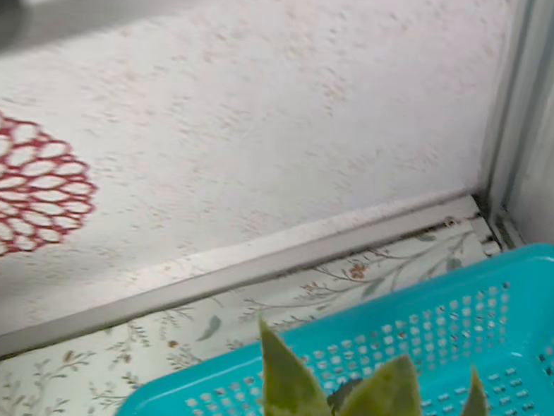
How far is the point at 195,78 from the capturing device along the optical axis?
0.360 metres

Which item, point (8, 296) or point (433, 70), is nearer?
point (433, 70)

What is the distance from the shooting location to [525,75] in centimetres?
36.7

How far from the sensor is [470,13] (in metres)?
0.352

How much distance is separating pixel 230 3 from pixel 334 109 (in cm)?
12.8

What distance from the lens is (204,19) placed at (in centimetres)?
32.5

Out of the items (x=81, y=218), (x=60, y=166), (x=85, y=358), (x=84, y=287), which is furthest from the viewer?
(x=84, y=287)

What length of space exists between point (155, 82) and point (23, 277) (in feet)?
0.857

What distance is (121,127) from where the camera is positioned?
1.260 ft

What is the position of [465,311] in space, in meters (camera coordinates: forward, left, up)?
(0.358, -0.147, -0.074)

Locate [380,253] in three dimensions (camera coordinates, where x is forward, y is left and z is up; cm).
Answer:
(48.4, -11.0, -4.2)

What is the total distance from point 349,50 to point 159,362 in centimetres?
32.1

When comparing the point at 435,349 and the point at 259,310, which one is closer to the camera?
the point at 435,349

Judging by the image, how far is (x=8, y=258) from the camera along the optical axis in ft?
1.561

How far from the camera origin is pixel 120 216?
0.462m

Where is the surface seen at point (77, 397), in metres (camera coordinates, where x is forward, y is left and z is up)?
(0.470, 0.180, -0.162)

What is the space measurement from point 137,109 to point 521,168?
14.07 inches

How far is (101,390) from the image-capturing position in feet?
1.540

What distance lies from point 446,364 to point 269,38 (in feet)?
0.937

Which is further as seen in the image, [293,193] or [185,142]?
[293,193]

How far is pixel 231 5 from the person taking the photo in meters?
0.320

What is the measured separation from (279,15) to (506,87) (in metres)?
0.214

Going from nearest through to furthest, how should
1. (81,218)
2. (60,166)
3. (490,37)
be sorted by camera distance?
(490,37)
(60,166)
(81,218)
